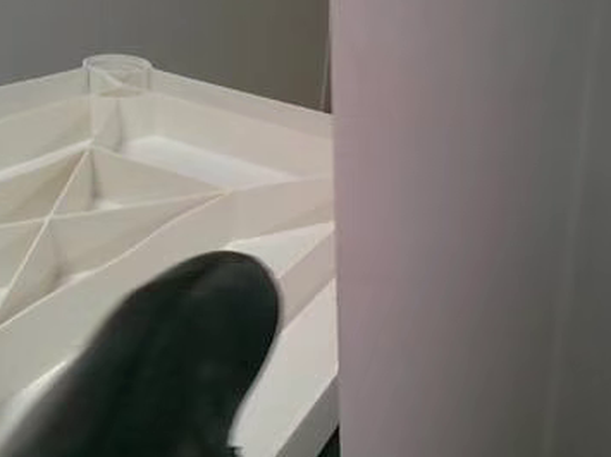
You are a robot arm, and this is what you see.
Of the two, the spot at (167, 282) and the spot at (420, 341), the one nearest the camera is the spot at (420, 341).
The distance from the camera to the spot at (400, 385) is 2.5 inches.
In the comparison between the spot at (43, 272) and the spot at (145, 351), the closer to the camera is the spot at (145, 351).
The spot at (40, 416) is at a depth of 2.6 inches.
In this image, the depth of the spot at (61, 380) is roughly 2.9 inches.
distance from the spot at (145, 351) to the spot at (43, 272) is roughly 10.4 inches
